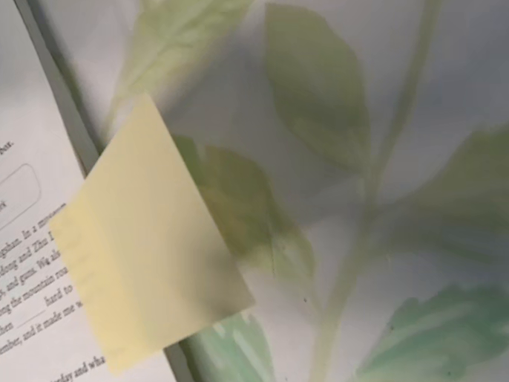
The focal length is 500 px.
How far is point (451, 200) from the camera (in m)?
0.129
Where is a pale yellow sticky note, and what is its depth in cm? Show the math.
Position in the image: (156, 278)
Opposite edges: (95, 164), (183, 337)
Apparent span = sqrt((183 - 95)**2 + (337 - 164)**2) = 194 px
Real span ~ 5.5 cm
Distance from the camera = focal length * real span / apparent span = 500 * 5.5 / 194 = 14.2 cm
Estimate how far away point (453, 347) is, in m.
0.130
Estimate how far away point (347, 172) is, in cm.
13.9
